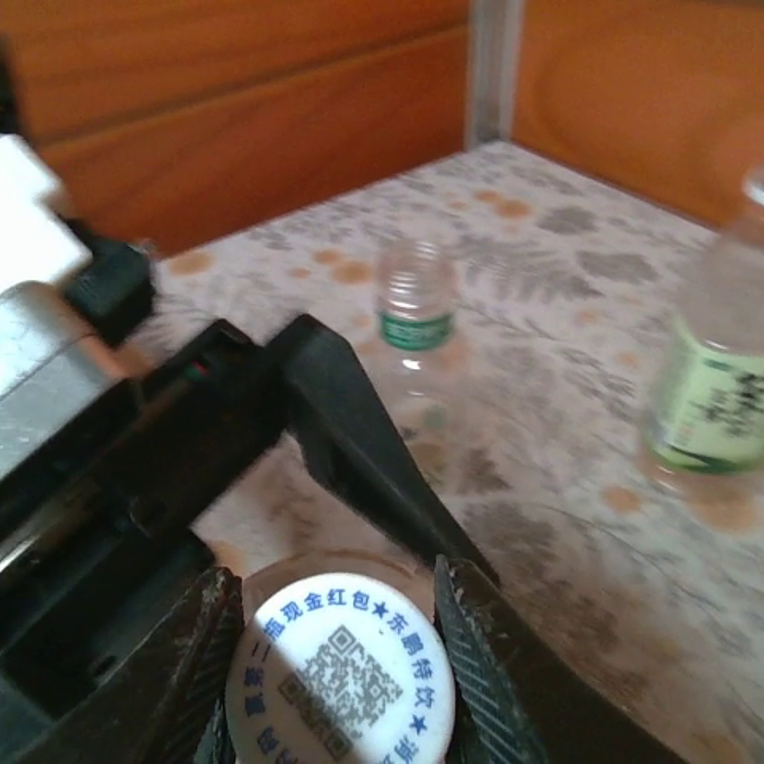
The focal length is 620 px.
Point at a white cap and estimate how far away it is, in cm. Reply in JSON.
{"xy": [306, 685], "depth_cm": 6.0}
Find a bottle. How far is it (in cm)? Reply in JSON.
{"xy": [752, 311], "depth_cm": 28.3}
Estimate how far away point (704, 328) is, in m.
0.300
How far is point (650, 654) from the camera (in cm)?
30.7
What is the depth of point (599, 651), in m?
0.311
